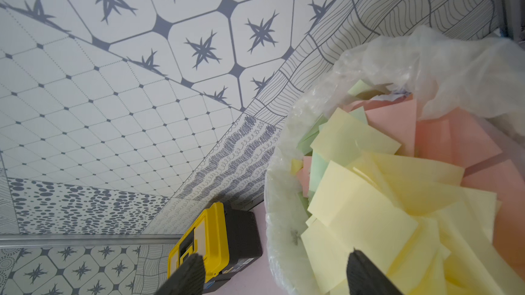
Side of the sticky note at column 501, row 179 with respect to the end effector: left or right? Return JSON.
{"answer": "right"}
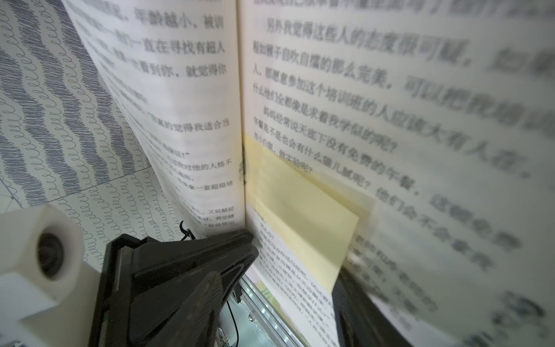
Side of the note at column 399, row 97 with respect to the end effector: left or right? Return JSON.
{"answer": "right"}
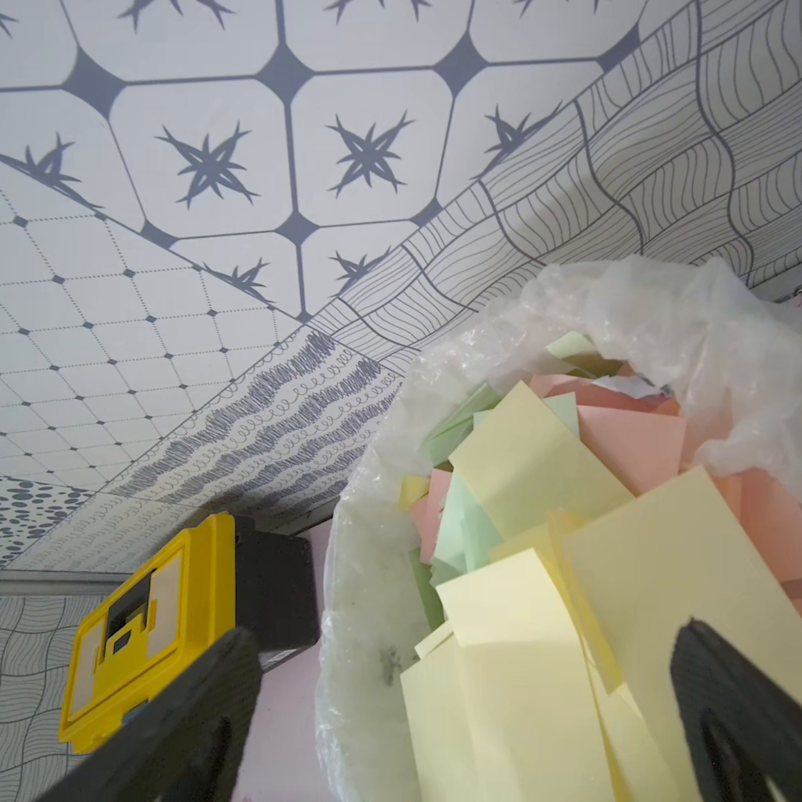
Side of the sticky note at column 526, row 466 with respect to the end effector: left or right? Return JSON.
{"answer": "right"}
